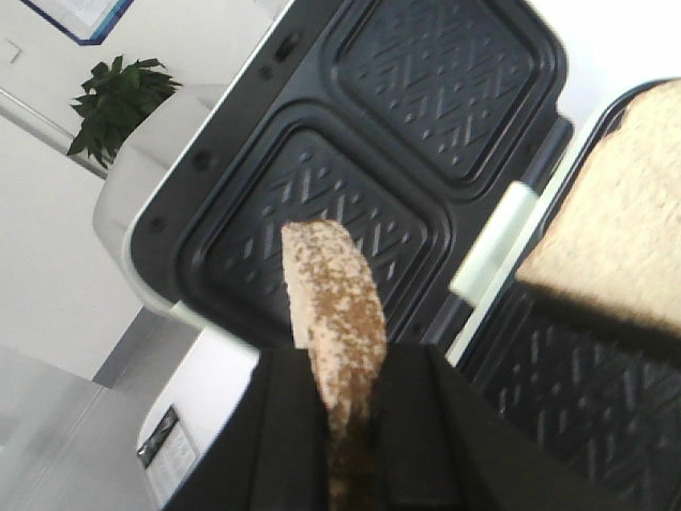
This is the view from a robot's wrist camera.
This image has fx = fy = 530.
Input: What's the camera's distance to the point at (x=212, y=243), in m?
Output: Roughly 0.264m from the viewpoint.
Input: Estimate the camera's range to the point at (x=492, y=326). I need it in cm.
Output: The depth is 30.0cm.
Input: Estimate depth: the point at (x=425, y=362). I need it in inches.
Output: Approximately 4.2in.
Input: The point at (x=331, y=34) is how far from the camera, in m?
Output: It's 0.274m away.
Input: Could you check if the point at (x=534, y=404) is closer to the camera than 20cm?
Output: no
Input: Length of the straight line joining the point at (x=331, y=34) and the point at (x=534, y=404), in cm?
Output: Roughly 21.2cm.
